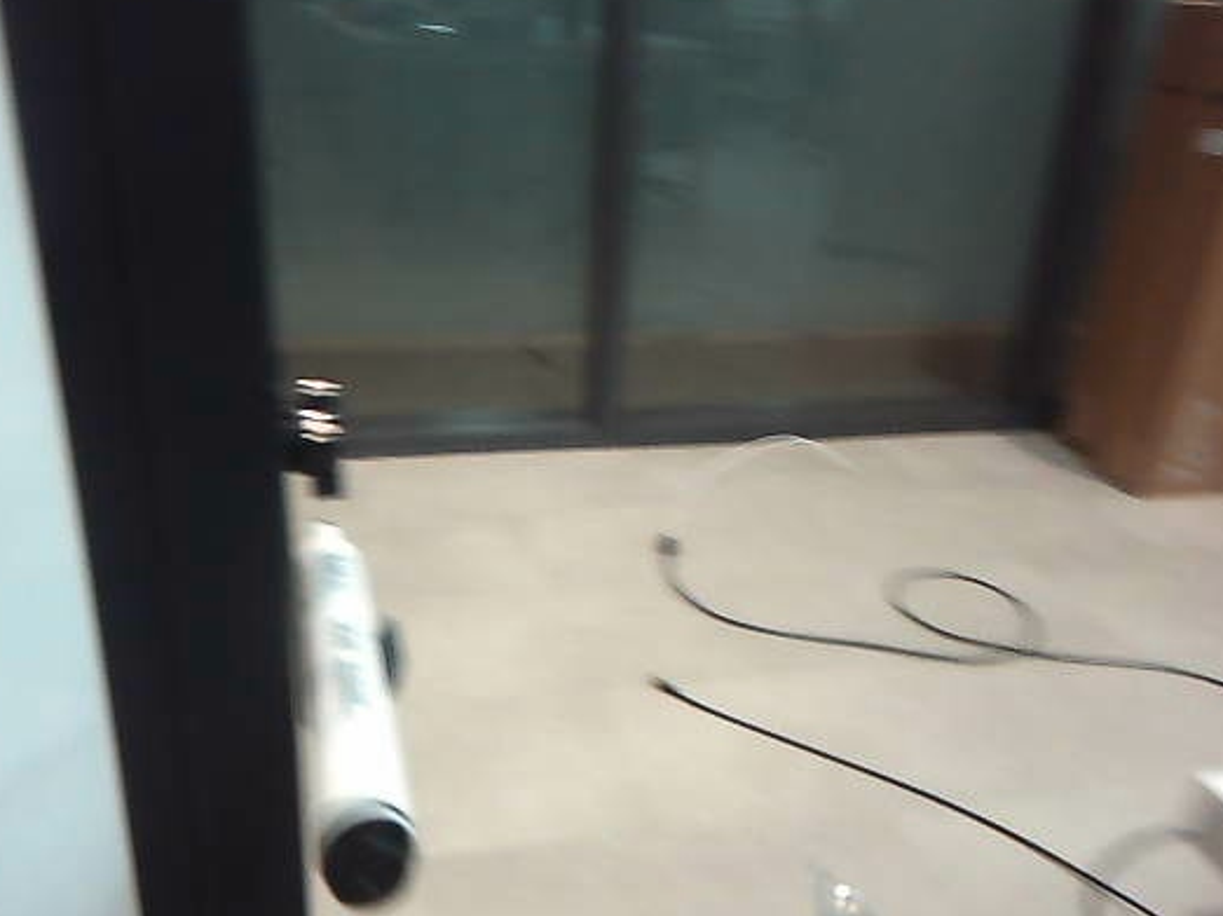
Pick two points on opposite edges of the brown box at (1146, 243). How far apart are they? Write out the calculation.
Actual span ≈ 82.0 cm
Edges: (1146, 80), (1146, 493)
Span in the image = 493 - 80 = 413 px
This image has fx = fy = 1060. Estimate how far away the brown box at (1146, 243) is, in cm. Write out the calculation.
Depth = focal length · actual span / span in the image = 1060 · 82.0 / 413 = 210.5 cm
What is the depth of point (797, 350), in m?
2.39
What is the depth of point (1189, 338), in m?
2.07
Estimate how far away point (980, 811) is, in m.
1.41
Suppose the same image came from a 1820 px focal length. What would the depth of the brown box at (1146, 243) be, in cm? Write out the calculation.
Depth = focal length · actual span / span in the image = 1820 · 82.0 / 413 = 361.4 cm
